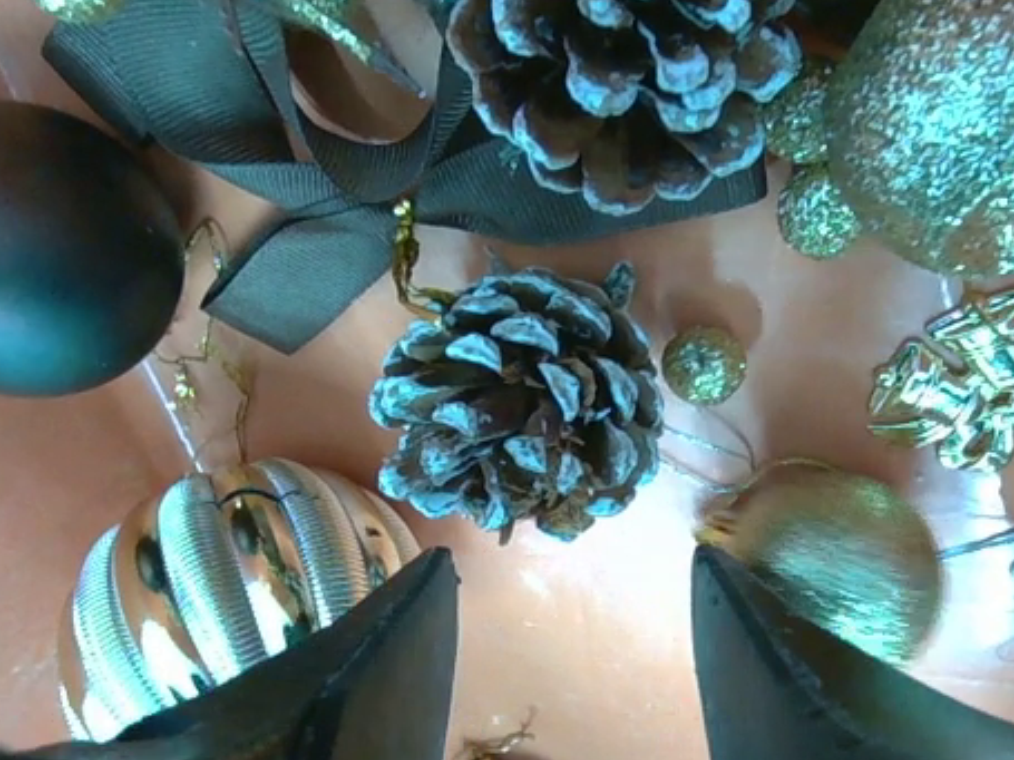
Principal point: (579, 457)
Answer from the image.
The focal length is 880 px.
Input: Roughly where is the gold glitter ball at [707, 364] relative to the camera, in cm? Use x right, y forward, z up for the axes and give x, y, z.
Output: [2.1, 14.1, 1.5]
Input: What is the camera-relative position of the brown pinecone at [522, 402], in cm, with the axes x right, y forward, z up?
Output: [-0.8, 12.5, 0.8]
